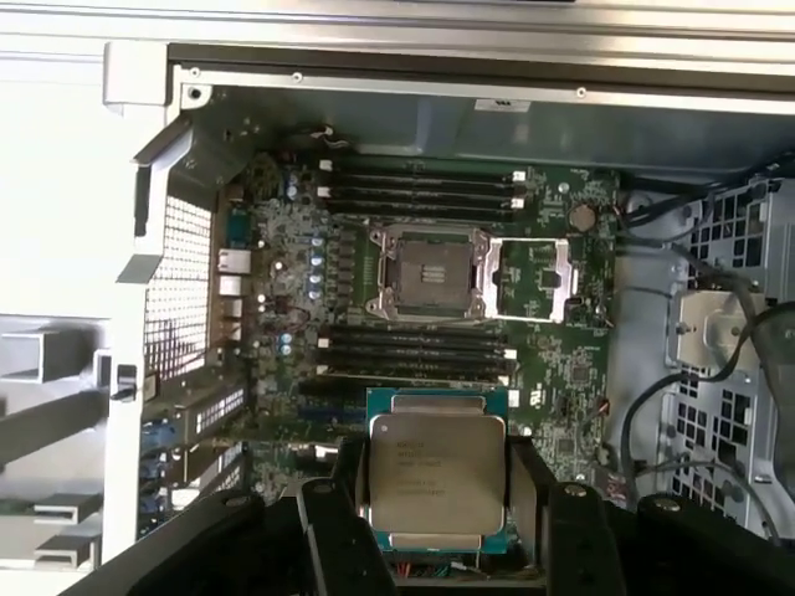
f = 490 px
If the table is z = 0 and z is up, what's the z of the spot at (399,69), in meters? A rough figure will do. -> 0.17
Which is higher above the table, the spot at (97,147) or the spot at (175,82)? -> spot at (175,82)
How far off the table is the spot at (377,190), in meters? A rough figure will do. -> 0.02
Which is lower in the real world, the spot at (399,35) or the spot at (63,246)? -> spot at (63,246)
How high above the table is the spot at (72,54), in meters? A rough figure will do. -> 0.18
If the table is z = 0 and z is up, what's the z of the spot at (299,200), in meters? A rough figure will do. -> 0.02
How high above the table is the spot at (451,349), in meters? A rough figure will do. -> 0.02
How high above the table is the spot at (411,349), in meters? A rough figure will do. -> 0.02
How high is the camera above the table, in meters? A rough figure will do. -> 0.41
